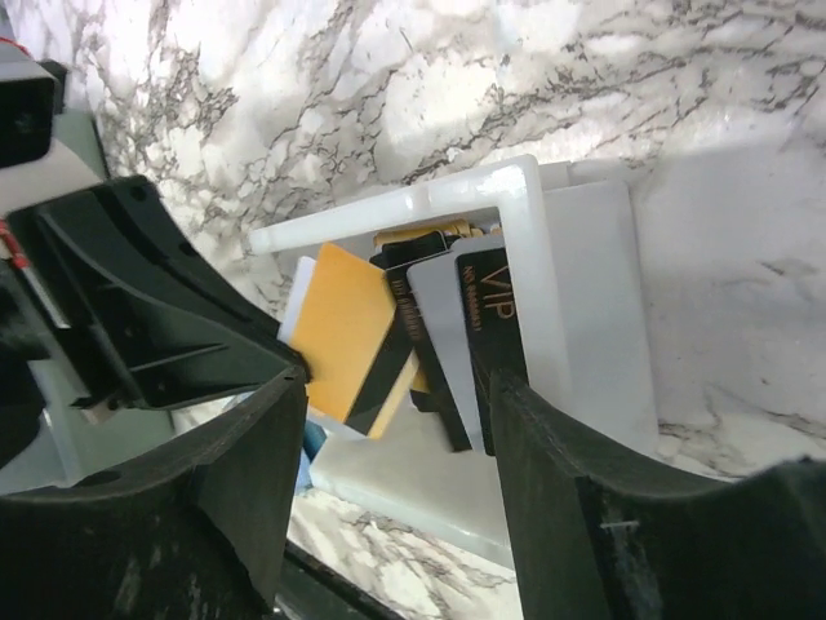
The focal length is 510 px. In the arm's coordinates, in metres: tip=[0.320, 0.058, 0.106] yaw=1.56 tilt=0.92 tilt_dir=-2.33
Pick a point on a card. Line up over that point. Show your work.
Card: at (492, 322)
Going straight down, the gripper lands at: (465, 350)
Gap right in the image ≈ 0.010 m
Gap up in the image ≈ 0.011 m
Image right, in the arm's axes = (cos(yaw), sin(yaw)) = (cos(1.56), sin(1.56)) = (0.011, 1.000)
Image up, in the arm's axes = (-sin(yaw), cos(yaw)) = (-1.000, 0.011)
Move = gap right × image right + gap up × image up = 0.010 × (0.011, 1.000) + 0.011 × (-1.000, 0.011) = (-0.011, 0.010) m
Target = tip + move = (0.320, 0.058) + (-0.011, 0.010) = (0.309, 0.068) m
Distance to move = √((-0.011)² + 0.010²) = 0.015 m
Lined up already (within 0.02 m)? 0.015 < 0.02, so yes
